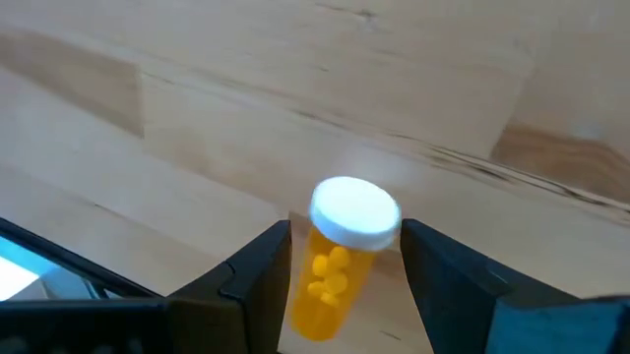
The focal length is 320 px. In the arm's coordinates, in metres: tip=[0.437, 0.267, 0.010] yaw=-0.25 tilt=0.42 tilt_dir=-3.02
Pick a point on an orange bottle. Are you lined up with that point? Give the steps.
Orange bottle: pixel (355, 210)
Where the gripper would land: (351, 231)
Offset right in the image ≈ 0.003 m
Offset up in the image ≈ 0.015 m
Image right, in the arm's axes = (cos(yaw), sin(yaw)) = (cos(-0.25), sin(-0.25)) = (0.969, -0.247)
Image up, in the arm's axes = (-sin(yaw), cos(yaw)) = (0.247, 0.969)
Move = offset right × image right + offset up × image up = 0.003 × (0.969, -0.247) + 0.015 × (0.247, 0.969) = (0.007, 0.014) m
Goal = tip + move = (0.437, 0.267) + (0.007, 0.014) = (0.444, 0.281) m
Length of the move = √(0.007² + 0.014²) = 0.016 m
Lined up (within 0.02 m)? 0.016 < 0.02, so yes
